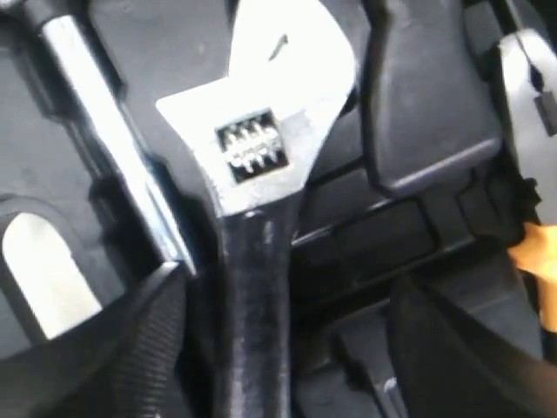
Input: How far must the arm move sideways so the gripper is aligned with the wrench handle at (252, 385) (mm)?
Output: Left by 8 mm
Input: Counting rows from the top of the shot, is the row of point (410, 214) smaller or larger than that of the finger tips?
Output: Smaller
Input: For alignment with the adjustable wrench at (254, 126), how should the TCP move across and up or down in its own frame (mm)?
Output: Left by 7 mm / up by 51 mm
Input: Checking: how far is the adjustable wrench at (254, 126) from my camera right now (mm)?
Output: Approx. 109 mm
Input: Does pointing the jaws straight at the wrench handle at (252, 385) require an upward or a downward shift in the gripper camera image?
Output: Down
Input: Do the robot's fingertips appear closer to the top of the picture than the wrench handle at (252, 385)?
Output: Yes
